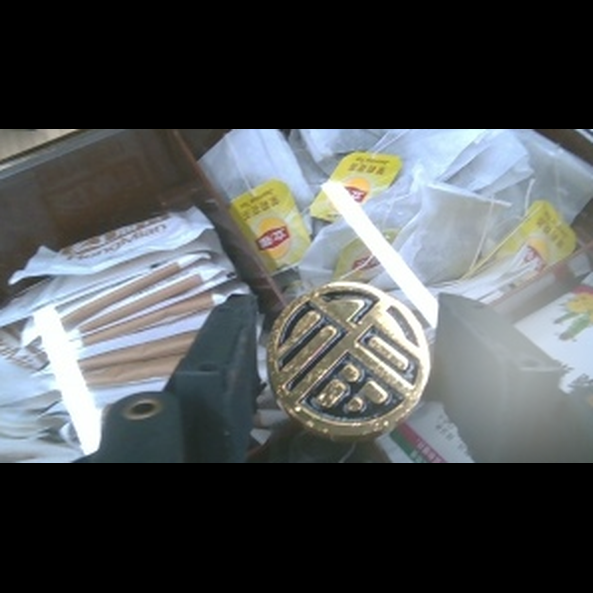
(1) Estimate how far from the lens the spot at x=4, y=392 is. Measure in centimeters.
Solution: 12.6 cm
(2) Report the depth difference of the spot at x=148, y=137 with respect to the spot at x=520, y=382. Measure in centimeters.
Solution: 9.9 cm
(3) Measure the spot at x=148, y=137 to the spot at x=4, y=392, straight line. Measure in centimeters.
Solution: 9.9 cm
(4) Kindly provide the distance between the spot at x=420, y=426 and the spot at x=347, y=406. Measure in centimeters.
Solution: 7.4 cm
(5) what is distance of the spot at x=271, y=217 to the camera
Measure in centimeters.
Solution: 16.1 cm
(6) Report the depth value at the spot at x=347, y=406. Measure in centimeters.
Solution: 7.3 cm
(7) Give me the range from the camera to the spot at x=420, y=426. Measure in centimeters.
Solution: 13.7 cm
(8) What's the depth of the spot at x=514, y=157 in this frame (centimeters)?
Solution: 14.9 cm
